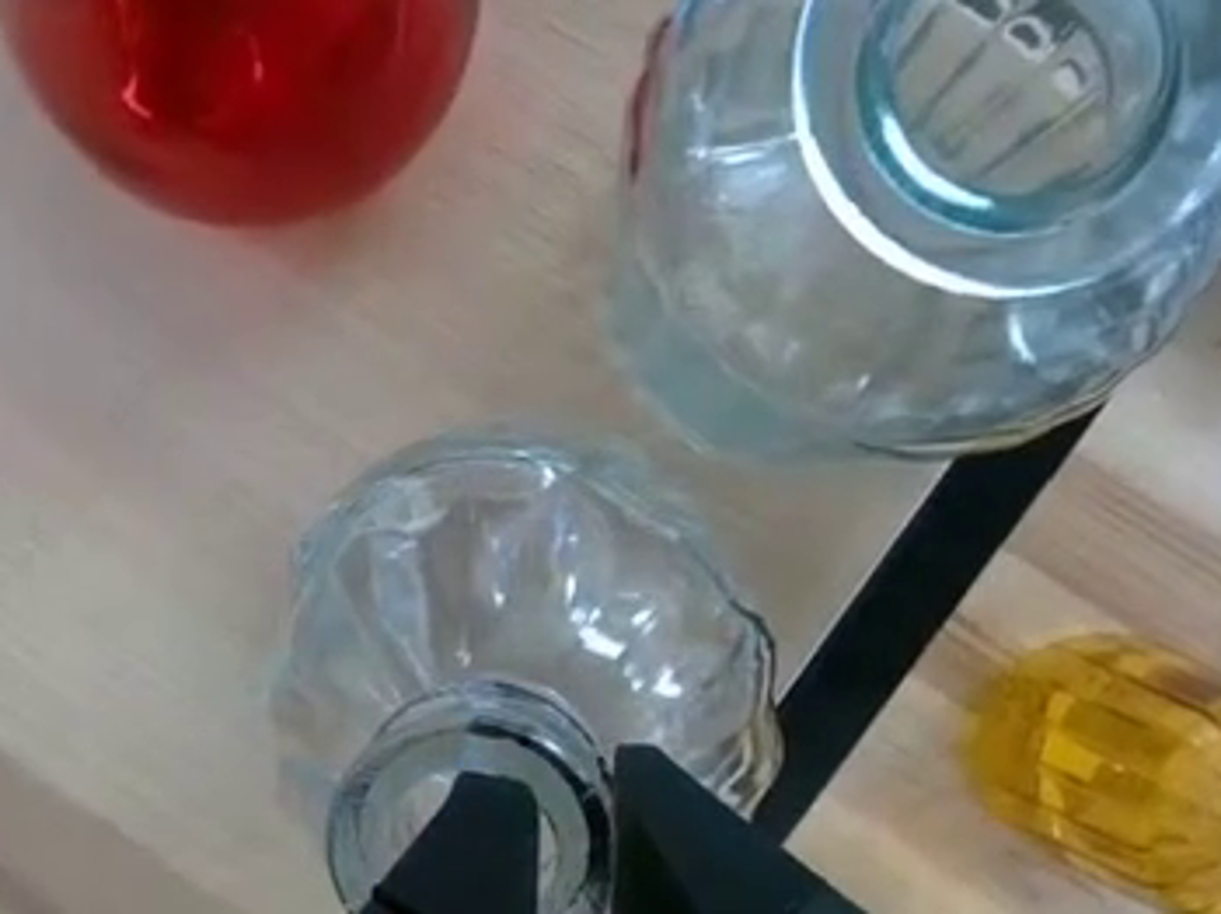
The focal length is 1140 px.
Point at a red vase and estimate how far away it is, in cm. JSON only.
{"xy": [245, 95], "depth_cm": 15.1}
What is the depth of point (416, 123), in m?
0.166
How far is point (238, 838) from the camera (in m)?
0.203
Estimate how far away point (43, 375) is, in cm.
19.8
